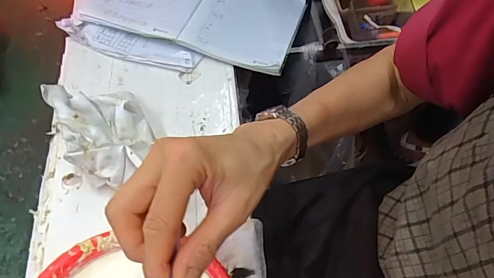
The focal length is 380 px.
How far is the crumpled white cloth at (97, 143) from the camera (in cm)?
45.1
